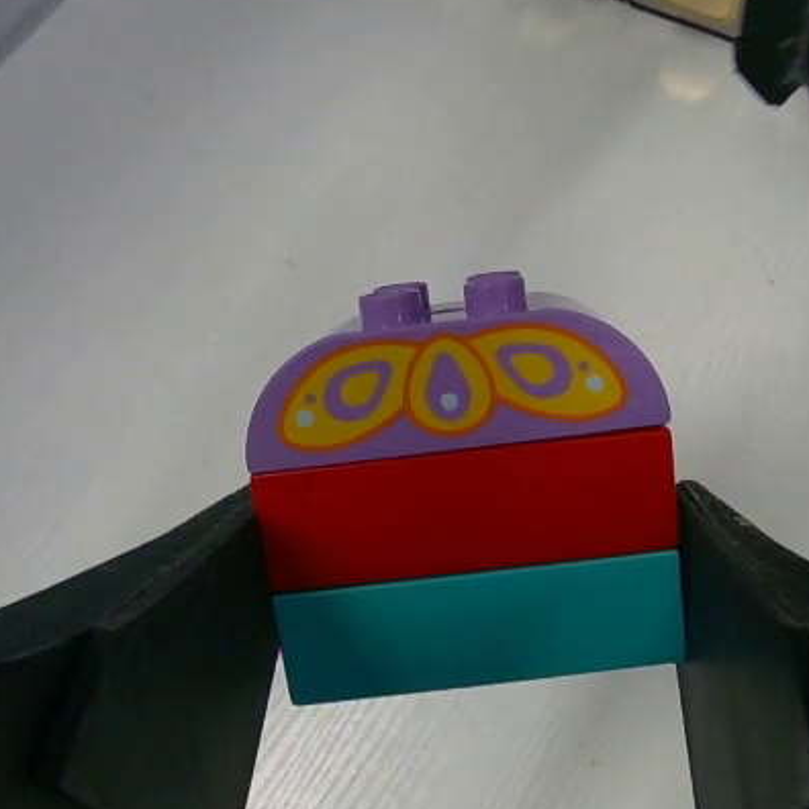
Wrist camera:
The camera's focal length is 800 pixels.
If the image were displayed upside down on a monitor, which of the teal-blue lego at pixel [605, 613] or the purple plastic brick at pixel [397, 311] would a viewer see further up the screen?
Options: the teal-blue lego | the purple plastic brick
the teal-blue lego
For a viewer looking at a mirror reflection of this photo, which item sits on the left-hand side, the teal-blue lego at pixel [605, 613] or the purple plastic brick at pixel [397, 311]?
Options: the purple plastic brick | the teal-blue lego
the teal-blue lego
If the image were rotated a full 360 degrees, which side would the teal-blue lego at pixel [605, 613] be on, right or left?
Options: left | right
right
